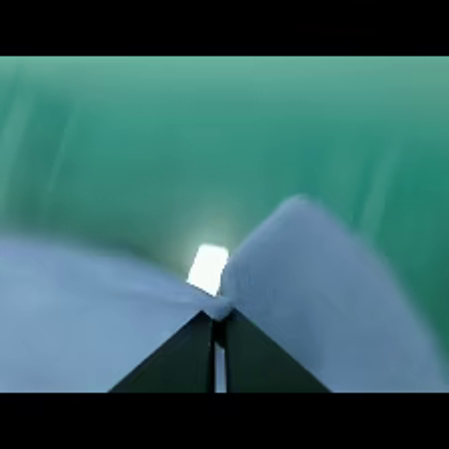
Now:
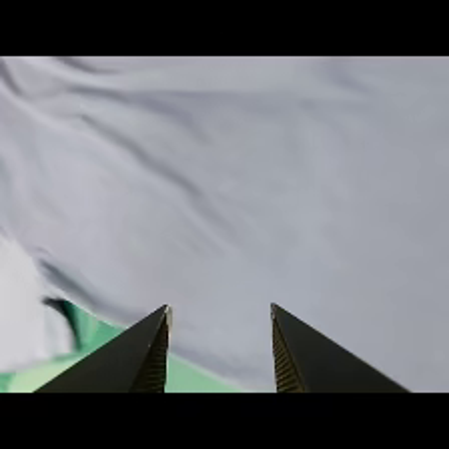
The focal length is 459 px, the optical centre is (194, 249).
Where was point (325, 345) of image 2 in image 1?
on the gripper
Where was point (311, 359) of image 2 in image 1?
on the gripper
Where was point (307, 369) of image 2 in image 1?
on the gripper
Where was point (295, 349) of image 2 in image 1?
on the gripper
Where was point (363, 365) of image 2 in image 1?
on the gripper
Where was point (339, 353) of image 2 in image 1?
on the gripper
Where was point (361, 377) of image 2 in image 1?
on the gripper
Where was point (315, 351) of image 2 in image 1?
on the gripper
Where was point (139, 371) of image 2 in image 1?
on the gripper
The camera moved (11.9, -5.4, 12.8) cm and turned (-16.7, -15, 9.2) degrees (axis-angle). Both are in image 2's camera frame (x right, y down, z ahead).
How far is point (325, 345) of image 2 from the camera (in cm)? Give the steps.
Match in image 1: it moves with the camera, so can't triangulate
Estimated depth ≈ 12.7 cm
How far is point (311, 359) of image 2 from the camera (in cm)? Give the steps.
Match in image 1: it moves with the camera, so can't triangulate
Estimated depth ≈ 11.9 cm
